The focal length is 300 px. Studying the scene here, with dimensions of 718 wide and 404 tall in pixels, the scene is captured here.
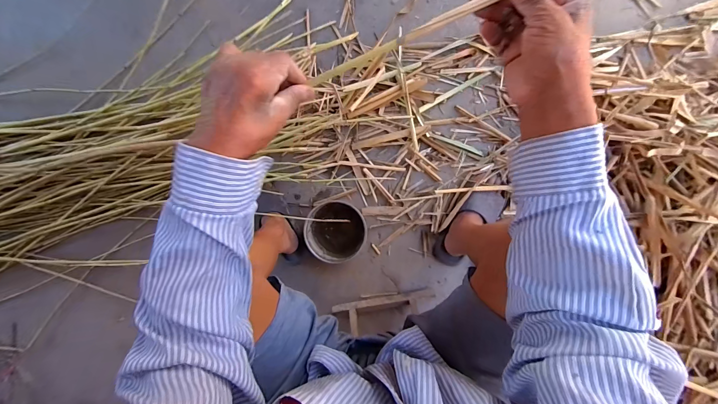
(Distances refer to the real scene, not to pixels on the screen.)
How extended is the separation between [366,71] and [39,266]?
44.74 inches

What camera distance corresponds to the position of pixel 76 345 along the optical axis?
104.9 centimetres

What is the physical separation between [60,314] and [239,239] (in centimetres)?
112.1

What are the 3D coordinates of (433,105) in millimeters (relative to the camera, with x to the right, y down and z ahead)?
(193, -248, 786)

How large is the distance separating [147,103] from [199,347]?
2.528 ft

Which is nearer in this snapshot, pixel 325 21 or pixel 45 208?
pixel 325 21

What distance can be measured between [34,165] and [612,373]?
1.288 metres

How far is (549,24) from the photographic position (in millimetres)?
250

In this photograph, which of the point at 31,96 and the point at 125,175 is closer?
the point at 125,175

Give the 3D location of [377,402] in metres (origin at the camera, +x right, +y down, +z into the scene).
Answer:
(0.021, 0.222, 0.338)

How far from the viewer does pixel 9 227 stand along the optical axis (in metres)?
0.953

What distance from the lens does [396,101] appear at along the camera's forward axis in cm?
81.0

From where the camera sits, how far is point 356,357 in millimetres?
497

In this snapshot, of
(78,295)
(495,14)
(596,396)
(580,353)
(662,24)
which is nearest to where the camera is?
(596,396)

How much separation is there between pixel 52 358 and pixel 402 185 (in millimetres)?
1320

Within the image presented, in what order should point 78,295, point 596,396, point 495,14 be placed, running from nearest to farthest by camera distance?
1. point 596,396
2. point 495,14
3. point 78,295

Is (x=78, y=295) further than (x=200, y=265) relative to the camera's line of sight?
Yes

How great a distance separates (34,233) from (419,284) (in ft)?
3.802

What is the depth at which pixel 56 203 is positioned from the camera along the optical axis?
0.921 m

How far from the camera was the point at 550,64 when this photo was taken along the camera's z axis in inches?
10.17

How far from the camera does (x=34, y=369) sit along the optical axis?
1032 millimetres

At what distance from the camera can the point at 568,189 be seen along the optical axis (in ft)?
0.918

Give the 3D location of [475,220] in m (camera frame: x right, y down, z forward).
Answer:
(0.267, 0.042, 0.699)
